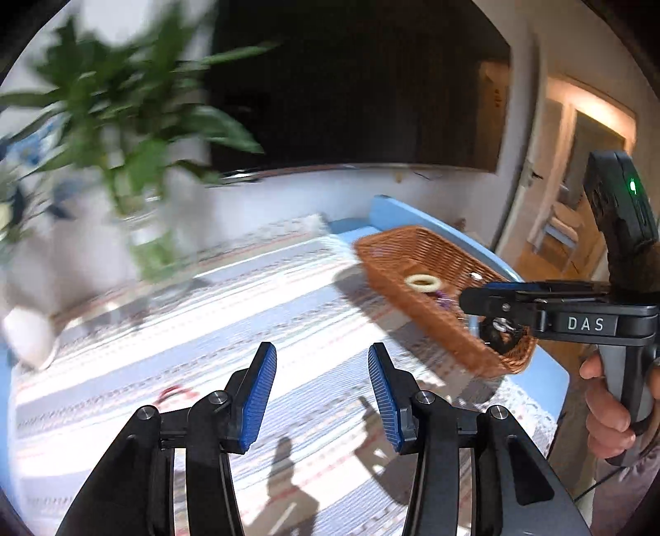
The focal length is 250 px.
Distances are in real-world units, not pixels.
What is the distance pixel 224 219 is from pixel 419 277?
0.348m

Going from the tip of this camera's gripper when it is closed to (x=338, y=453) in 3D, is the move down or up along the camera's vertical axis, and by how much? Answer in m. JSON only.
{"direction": "down", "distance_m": 0.131}

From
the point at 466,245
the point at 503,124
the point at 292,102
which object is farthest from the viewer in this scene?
the point at 503,124

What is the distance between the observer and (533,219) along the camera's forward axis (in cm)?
150.9

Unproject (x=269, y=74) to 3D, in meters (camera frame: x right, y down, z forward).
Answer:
(-0.068, -0.256, 0.230)

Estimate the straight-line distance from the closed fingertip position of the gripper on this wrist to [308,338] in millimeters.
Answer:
190

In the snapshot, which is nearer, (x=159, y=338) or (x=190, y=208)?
(x=159, y=338)

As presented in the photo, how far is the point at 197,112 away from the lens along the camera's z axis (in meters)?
0.203

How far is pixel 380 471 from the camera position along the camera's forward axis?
0.190 meters

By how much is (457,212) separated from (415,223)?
582 millimetres

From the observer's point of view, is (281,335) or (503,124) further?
(503,124)

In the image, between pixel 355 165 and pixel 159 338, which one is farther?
pixel 355 165

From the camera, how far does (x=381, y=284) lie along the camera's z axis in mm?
353

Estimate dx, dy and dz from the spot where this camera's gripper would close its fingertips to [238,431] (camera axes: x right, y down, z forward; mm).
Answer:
(-25, 9, -68)

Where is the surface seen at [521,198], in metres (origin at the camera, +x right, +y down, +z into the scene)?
(1.188, -0.504, 1.142)

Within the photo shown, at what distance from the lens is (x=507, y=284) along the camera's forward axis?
14.9cm

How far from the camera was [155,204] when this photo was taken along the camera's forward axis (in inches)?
10.16

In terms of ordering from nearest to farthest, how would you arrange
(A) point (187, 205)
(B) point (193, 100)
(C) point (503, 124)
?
(B) point (193, 100)
(A) point (187, 205)
(C) point (503, 124)

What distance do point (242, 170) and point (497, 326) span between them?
402mm

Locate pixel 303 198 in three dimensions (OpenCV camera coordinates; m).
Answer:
(-0.044, -0.168, 0.496)

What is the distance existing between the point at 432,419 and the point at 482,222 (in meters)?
1.405

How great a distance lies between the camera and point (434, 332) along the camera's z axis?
0.997ft

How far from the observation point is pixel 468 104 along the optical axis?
1.494ft

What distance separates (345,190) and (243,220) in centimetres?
23.5

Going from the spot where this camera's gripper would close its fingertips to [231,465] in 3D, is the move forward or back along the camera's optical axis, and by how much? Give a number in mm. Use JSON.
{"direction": "forward", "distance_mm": 53}

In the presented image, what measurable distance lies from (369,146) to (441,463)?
43.6cm

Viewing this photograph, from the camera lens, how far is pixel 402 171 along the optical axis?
608 mm
